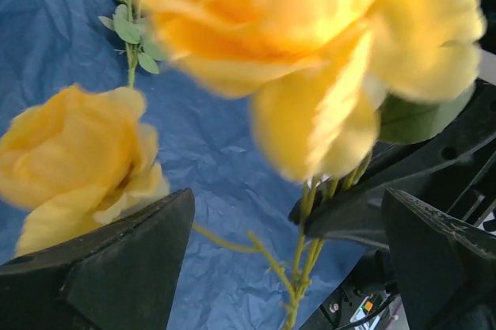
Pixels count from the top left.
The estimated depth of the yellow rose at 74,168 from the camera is 119 millimetres.
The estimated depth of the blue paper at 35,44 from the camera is 370 millimetres.
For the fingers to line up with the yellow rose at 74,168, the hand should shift 75 millimetres to the left.
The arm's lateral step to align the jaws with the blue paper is 281 millimetres to the left.
